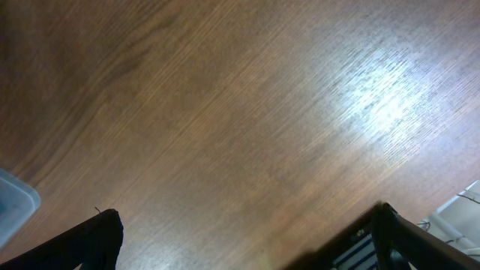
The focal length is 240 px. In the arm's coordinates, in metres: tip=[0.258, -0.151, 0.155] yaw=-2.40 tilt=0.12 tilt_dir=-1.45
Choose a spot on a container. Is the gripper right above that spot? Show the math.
Container: at (10, 202)
Going straight down, the gripper lands at: (227, 114)
Error right in the picture ~ -0.239 m
Error up in the picture ~ -0.097 m
Picture right, in the arm's axes = (cos(yaw), sin(yaw)) = (cos(-2.40), sin(-2.40)) = (-0.737, -0.675)
Picture up, in the arm's axes = (-sin(yaw), cos(yaw)) = (0.675, -0.737)
Move = error right * picture right + error up * picture up = -0.239 * (-0.737, -0.675) + (-0.097) * (0.675, -0.737) = (0.111, 0.233) m
New position = tip + move = (0.258, -0.151) + (0.111, 0.233) = (0.369, 0.082) m
Length of the move = sqrt(0.111**2 + 0.233**2) = 0.258 m
Lined up (within 0.02 m)? 0.258 >= 0.02, so no
